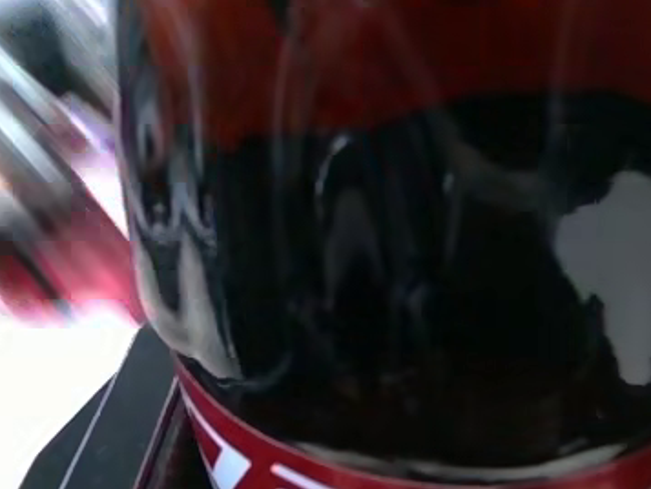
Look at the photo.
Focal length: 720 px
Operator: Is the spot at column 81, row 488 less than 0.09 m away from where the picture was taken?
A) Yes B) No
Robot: A) Yes
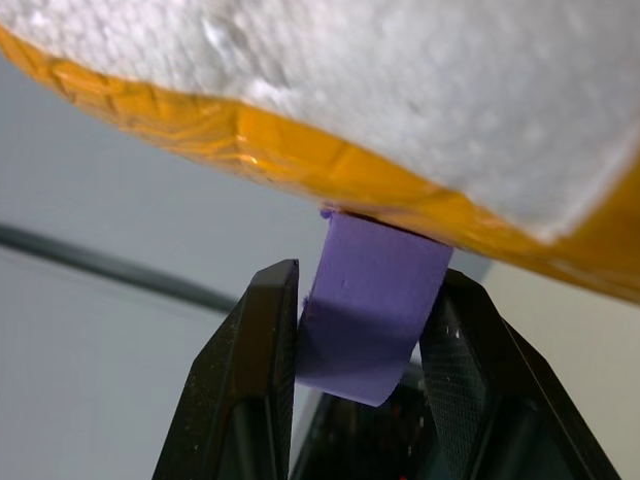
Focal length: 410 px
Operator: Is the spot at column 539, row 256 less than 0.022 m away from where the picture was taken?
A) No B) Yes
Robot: A) No
